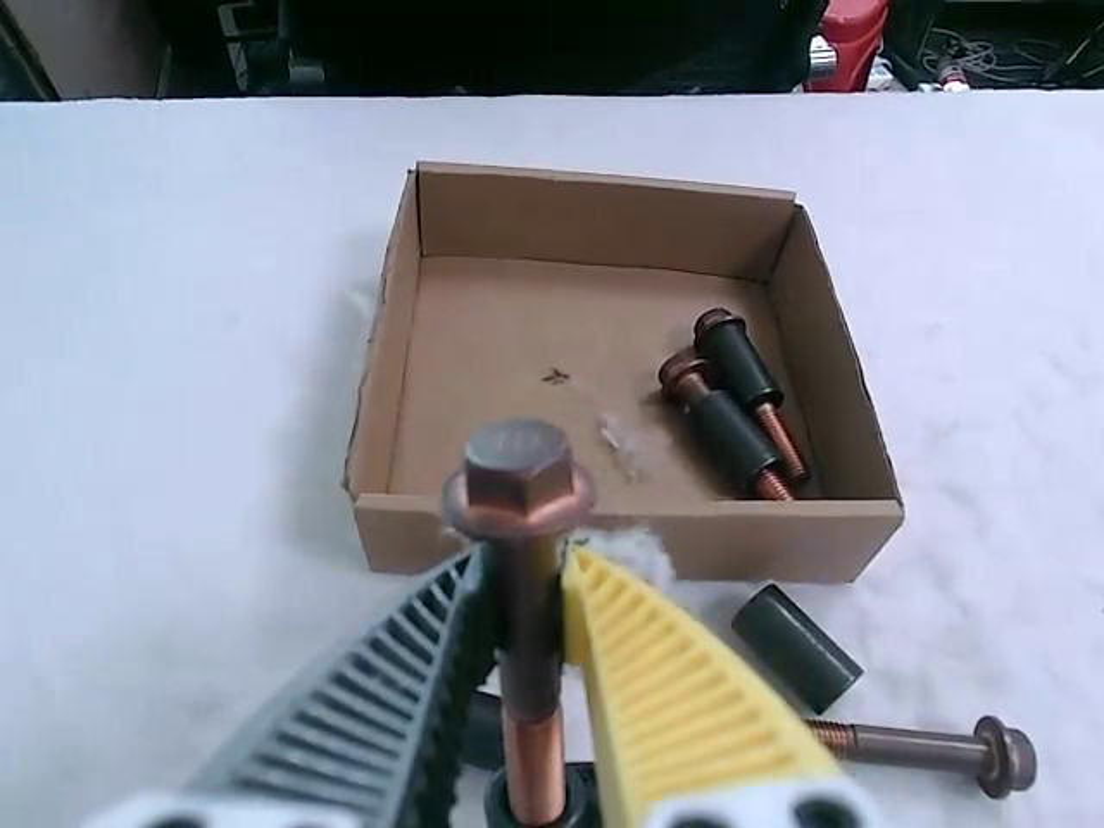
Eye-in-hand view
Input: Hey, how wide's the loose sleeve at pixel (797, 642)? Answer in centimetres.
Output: Approximately 1.9 centimetres
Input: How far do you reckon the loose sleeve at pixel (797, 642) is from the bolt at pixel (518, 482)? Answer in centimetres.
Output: Approximately 14.6 centimetres
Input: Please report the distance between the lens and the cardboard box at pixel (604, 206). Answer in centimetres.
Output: Approximately 32.2 centimetres
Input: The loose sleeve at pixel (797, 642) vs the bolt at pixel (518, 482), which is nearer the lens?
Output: The bolt
